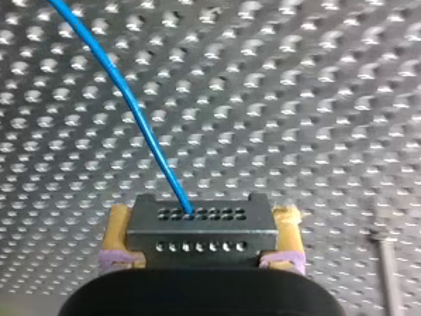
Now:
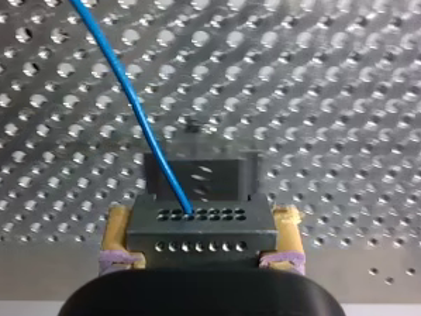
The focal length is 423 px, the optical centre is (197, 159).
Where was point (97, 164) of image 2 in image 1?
hidden
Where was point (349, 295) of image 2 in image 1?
out of view
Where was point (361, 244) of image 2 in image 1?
out of view
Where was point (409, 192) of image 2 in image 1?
out of view
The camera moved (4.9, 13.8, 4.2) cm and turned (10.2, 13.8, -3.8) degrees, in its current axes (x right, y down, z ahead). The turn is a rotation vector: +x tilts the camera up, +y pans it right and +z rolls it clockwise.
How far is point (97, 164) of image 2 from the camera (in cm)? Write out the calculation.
In image 1: hidden, so can't triangulate
Estimated depth ≈ 28.5 cm
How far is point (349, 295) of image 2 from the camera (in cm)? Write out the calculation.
In image 1: out of view, so can't triangulate
Estimated depth ≈ 34.9 cm
